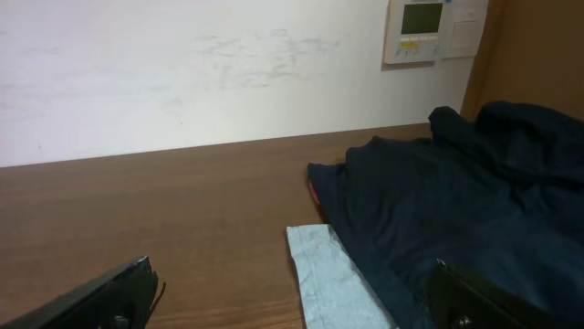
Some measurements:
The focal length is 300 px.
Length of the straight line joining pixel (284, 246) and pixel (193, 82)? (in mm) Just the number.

374

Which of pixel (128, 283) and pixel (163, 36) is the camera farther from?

pixel (163, 36)

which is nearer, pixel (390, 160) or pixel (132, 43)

pixel (390, 160)

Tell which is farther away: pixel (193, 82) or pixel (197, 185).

pixel (193, 82)

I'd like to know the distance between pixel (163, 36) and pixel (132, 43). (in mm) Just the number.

54

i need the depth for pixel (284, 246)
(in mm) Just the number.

349

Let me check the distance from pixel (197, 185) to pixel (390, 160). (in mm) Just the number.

304

